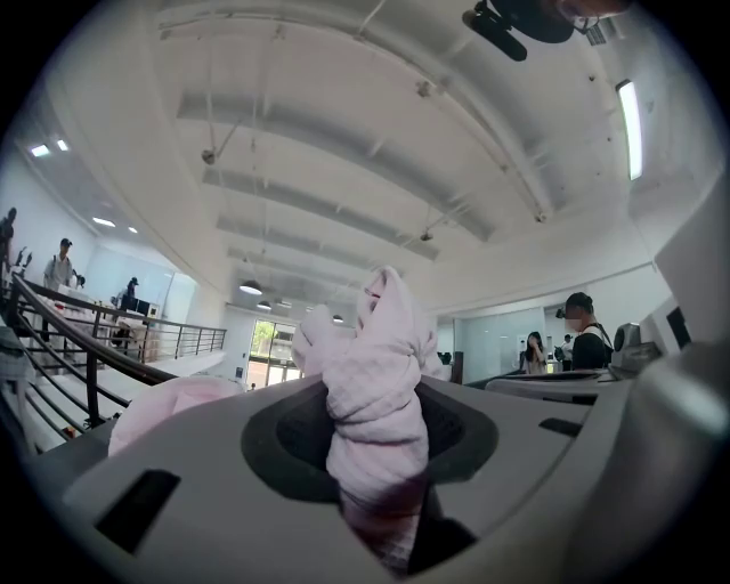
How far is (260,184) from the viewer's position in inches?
105.31

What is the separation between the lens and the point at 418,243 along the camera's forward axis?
415.7 cm

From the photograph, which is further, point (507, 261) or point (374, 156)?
point (507, 261)

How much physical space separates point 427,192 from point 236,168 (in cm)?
334.9

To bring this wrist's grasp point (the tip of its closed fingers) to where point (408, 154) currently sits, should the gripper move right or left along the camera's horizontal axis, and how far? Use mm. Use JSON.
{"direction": "right", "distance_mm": 574}

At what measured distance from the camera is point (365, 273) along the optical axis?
5.549m

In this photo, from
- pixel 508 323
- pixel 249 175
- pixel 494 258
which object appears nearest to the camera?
pixel 249 175

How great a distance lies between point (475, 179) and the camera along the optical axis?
83.74 inches

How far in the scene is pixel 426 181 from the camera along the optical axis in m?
2.395

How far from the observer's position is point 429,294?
15.315ft

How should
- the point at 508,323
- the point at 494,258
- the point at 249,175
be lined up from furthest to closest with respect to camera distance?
the point at 508,323, the point at 494,258, the point at 249,175

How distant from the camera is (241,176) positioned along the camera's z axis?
242.6 cm

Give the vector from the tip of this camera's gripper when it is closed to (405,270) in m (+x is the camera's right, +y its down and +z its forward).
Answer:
(1.281, -0.677, 5.546)

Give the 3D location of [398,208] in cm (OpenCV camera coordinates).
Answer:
(60.9, -156.6, 310.1)

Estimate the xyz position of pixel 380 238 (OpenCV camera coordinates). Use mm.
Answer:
(309, -1162, 3853)

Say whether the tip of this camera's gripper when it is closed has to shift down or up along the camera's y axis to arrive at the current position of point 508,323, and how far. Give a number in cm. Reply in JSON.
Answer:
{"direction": "down", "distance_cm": 90.6}

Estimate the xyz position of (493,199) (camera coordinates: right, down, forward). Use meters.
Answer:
(2.157, -1.549, 2.356)

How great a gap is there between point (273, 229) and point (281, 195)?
1398mm

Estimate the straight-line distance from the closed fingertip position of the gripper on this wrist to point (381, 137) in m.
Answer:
2.638

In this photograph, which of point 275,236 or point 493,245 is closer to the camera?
point 493,245

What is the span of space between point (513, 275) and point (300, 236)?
5.039 metres

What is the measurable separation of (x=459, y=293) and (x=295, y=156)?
14.145ft

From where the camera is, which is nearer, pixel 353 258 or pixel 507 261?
pixel 507 261

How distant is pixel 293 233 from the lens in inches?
163.94

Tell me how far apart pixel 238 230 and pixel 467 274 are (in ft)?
18.923

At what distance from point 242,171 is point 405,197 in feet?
9.832

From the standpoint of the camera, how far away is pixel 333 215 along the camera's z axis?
335.4 cm
